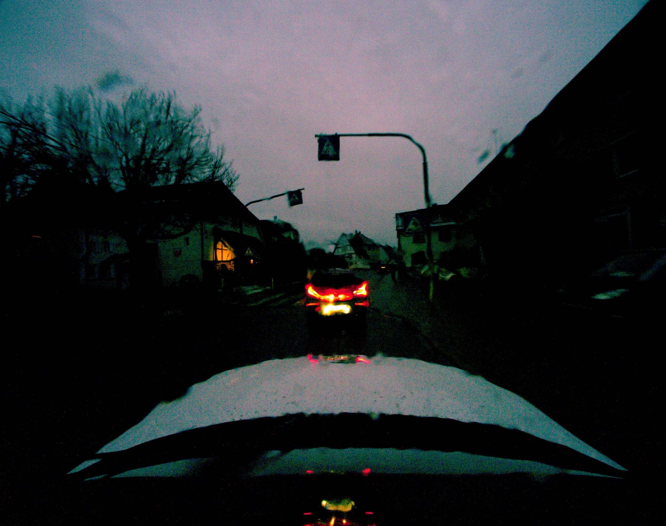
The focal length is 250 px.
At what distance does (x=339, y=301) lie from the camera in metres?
6.32

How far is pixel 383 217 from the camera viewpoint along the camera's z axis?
30.0 feet

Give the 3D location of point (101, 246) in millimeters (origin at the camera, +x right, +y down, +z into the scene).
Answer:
(-21459, -1298, 22603)

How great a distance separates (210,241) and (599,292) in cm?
2338

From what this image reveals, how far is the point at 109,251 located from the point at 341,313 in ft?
85.8

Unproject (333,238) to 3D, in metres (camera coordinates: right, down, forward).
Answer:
(-0.11, -0.57, 6.34)

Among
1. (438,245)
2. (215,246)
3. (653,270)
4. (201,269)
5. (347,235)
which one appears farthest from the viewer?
(347,235)

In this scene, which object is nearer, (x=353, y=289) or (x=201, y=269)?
(x=353, y=289)

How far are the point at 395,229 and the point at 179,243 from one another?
19776 mm

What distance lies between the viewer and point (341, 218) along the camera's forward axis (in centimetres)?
642

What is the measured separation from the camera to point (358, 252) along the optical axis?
72.2 metres

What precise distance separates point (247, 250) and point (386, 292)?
1031 centimetres

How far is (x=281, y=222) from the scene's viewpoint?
55598mm

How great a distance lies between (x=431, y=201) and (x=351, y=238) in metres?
68.0

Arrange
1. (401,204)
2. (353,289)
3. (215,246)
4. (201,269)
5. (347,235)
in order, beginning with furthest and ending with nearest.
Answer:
(347,235), (215,246), (201,269), (401,204), (353,289)

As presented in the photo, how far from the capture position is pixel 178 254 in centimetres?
2116

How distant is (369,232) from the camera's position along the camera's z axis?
903 cm

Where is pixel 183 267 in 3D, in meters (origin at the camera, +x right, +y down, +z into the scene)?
(-13.02, 0.49, 21.06)

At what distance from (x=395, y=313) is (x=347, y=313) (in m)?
2.01

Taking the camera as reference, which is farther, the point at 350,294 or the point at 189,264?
the point at 189,264

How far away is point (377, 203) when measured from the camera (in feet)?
29.9

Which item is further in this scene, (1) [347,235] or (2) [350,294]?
(1) [347,235]

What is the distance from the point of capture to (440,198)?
872cm
